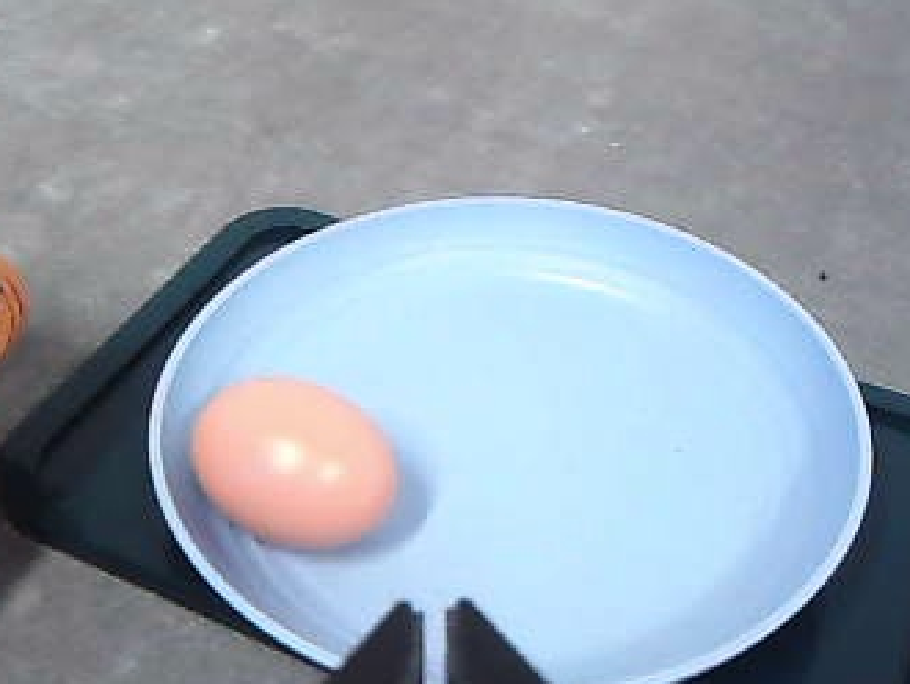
Operator: How wide do my fingers need to spread to hold the egg? I need it in inches. Leave out the unit.
Robot: 2.2
Operator: Could you figure out which of the plate and the egg is farther away?
Robot: plate
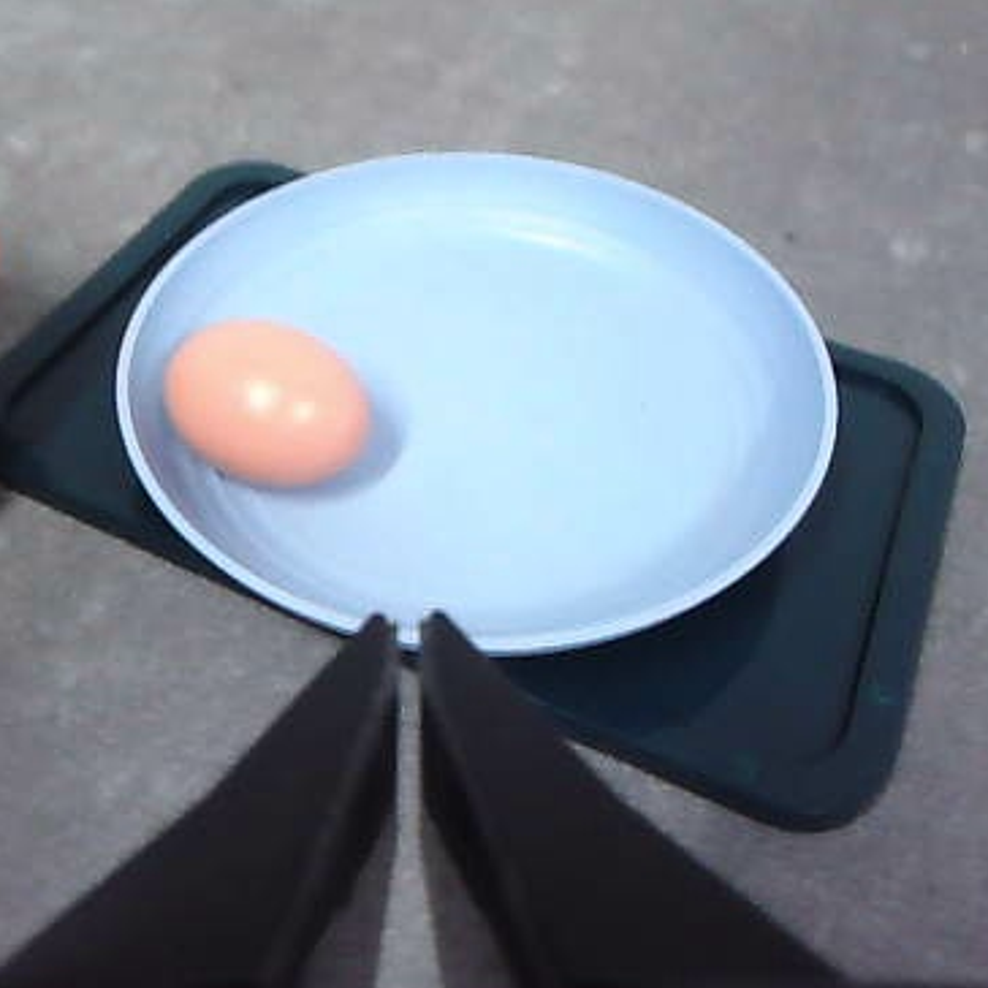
Operator: Could you figure out which of the plate and the egg is farther away?
Robot: plate
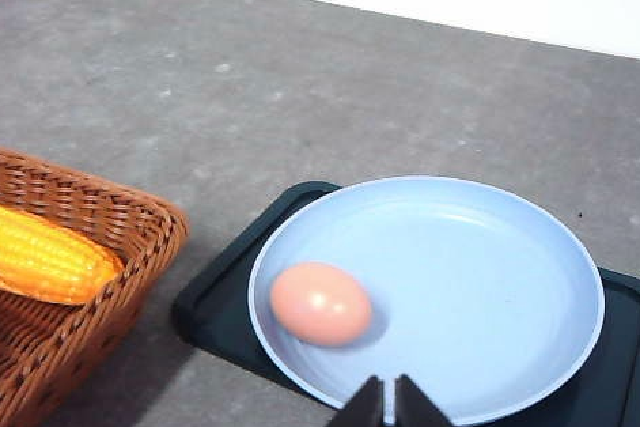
Operator: Could you figure out which of the plate and the egg is farther away?
Robot: plate
